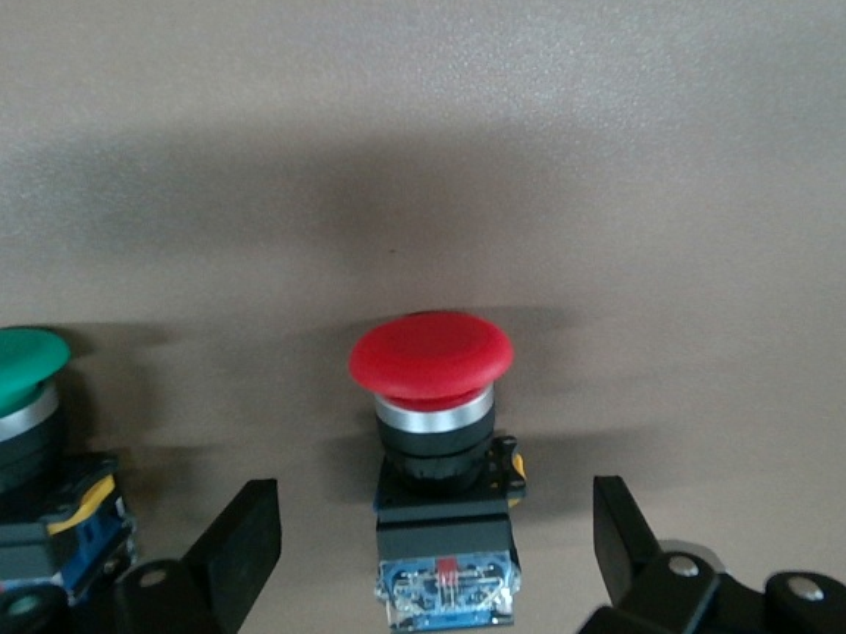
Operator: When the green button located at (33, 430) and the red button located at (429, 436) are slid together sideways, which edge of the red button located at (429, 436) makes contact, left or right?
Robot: left
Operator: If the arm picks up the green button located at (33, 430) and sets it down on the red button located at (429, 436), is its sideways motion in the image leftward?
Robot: no
